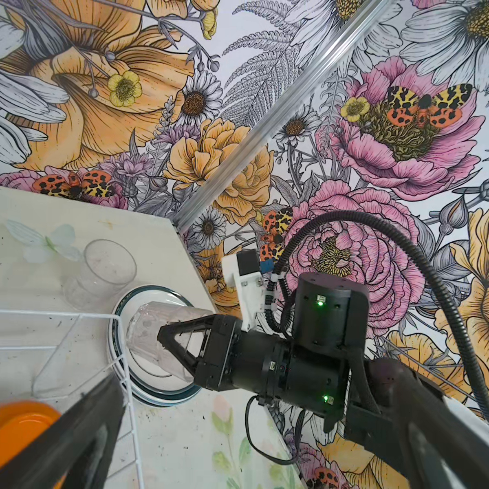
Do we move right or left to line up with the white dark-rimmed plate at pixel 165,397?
left
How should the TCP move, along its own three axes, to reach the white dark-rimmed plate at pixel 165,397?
13.7 cm left; 30.1 cm down; 20.7 cm forward
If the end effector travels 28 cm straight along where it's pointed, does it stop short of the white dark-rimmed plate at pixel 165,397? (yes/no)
no
